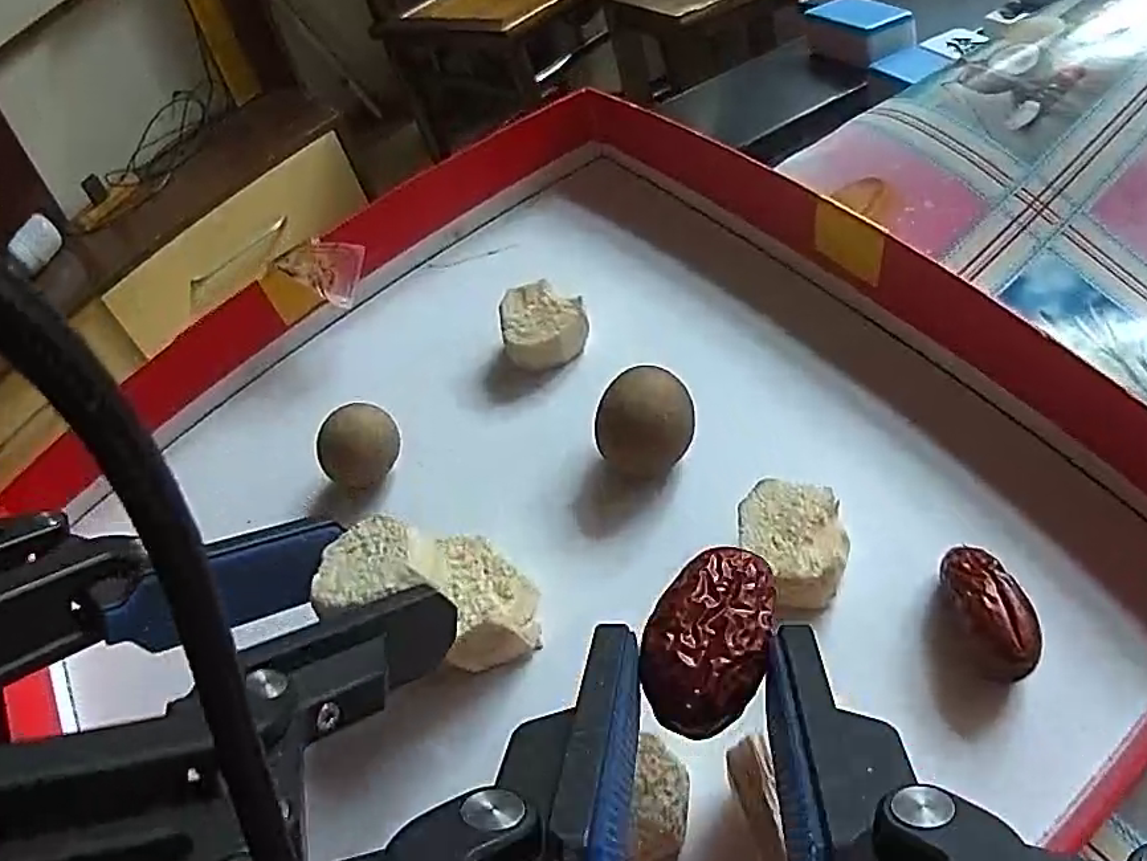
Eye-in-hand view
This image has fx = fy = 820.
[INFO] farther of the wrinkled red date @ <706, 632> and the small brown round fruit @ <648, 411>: The small brown round fruit
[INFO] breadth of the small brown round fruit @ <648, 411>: 0.025 m
